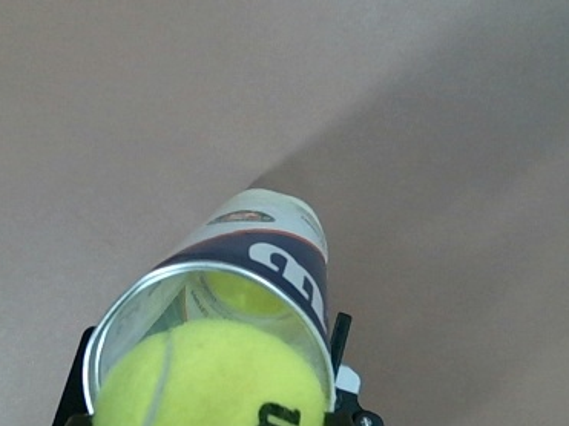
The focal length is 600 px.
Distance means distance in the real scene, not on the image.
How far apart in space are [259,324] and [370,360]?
21.3 cm

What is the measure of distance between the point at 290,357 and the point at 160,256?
0.256 m

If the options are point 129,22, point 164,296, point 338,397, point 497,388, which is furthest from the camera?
point 497,388

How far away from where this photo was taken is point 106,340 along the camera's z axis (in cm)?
19.0

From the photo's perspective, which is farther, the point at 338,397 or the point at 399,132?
the point at 399,132

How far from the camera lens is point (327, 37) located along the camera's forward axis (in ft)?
1.180

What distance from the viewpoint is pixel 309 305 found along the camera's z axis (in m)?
0.195

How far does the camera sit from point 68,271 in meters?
0.393

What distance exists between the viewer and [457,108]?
36.2cm

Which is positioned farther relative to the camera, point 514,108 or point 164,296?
point 514,108

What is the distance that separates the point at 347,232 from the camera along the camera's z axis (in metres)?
0.378

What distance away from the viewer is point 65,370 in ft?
1.329

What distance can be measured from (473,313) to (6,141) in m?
0.322

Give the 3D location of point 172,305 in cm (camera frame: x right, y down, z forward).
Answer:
(-3.8, 3.1, 19.7)

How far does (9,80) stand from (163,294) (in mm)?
252

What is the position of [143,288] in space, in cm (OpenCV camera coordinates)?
(-4.6, 2.5, 19.1)

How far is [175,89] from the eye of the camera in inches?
14.56

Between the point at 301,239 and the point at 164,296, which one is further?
the point at 301,239

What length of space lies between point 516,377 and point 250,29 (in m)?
0.276

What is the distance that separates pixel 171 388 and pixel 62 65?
297 mm

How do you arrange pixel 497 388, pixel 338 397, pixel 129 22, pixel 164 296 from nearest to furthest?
pixel 164 296 → pixel 338 397 → pixel 129 22 → pixel 497 388

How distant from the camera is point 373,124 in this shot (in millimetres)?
367

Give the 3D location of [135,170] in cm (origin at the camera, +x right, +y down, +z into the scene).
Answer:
(-9.6, -2.7, 38.0)
